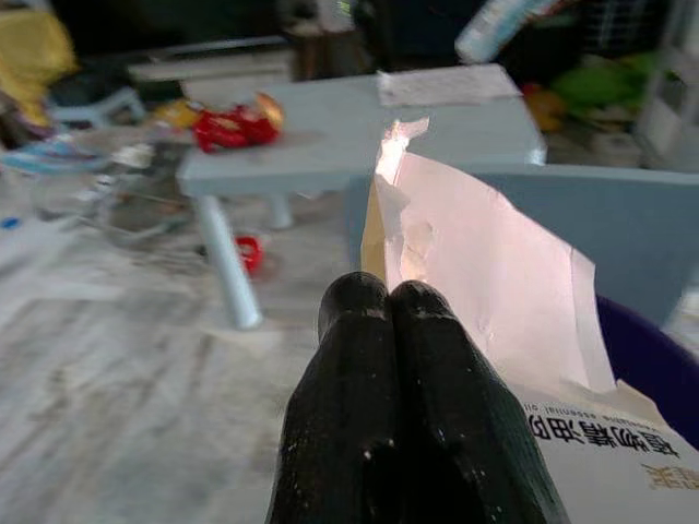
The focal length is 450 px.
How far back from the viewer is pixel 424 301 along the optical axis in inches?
3.19

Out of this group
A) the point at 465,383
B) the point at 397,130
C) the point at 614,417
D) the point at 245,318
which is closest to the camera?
the point at 465,383

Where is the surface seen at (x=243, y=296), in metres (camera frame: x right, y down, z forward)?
(-0.271, 0.093, 1.110)

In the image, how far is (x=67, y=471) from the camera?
0.942m

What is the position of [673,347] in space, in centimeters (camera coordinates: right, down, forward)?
(24.0, 6.7, 33.1)

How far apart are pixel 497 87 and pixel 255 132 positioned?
576 mm

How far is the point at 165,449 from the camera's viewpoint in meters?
0.950

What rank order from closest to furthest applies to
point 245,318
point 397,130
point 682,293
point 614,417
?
point 614,417 → point 397,130 → point 682,293 → point 245,318

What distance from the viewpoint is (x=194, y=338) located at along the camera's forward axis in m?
1.177

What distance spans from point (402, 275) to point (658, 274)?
1.475 feet

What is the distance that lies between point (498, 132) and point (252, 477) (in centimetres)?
85.3

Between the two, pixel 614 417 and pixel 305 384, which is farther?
pixel 614 417

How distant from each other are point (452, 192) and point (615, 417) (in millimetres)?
84

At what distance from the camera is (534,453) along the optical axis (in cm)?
6.2

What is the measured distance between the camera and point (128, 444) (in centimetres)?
97.0

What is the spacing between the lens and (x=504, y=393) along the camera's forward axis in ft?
0.213

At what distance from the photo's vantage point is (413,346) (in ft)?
0.229

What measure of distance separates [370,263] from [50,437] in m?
1.192

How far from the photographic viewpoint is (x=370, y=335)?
0.070m

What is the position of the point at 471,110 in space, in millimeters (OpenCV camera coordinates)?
(264, -328, 983)

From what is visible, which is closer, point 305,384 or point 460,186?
point 305,384

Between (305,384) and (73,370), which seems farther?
(73,370)

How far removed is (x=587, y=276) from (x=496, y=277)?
0.184ft
